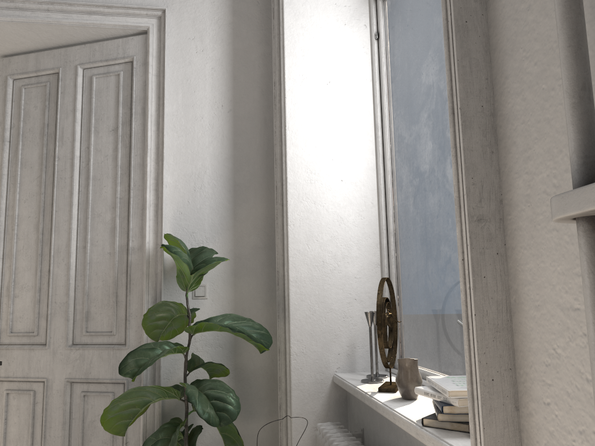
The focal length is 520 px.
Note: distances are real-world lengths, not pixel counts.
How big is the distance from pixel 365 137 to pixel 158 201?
1146 millimetres

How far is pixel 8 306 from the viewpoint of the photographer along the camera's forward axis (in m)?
2.93

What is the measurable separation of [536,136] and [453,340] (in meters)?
1.45

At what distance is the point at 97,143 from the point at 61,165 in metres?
0.25

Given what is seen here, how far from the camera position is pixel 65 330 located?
2.79 metres

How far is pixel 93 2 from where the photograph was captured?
2.88 m

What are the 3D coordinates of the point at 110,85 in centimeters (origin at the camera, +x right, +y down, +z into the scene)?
(-107, -82, 296)

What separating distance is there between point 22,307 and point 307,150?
184 centimetres

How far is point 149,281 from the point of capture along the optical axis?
2.70 meters

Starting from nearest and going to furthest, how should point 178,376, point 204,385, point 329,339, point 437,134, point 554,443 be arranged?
point 554,443 → point 437,134 → point 204,385 → point 329,339 → point 178,376

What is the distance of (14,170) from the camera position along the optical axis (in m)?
3.05

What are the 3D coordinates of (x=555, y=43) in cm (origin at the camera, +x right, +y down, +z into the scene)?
(25, -18, 51)

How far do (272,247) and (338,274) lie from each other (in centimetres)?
49

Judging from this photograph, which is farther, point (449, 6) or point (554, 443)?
point (449, 6)

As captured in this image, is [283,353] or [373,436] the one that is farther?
[283,353]

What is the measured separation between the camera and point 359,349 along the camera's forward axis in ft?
8.06

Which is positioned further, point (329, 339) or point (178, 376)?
point (178, 376)

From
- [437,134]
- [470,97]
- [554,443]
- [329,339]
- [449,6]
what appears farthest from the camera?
[329,339]

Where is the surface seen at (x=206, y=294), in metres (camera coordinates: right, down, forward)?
(-0.48, 0.36, 2.74)

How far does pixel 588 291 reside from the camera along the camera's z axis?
16.0 inches

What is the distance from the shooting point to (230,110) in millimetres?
2910

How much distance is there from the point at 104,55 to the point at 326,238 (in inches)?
66.7

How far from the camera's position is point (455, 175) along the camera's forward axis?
69cm
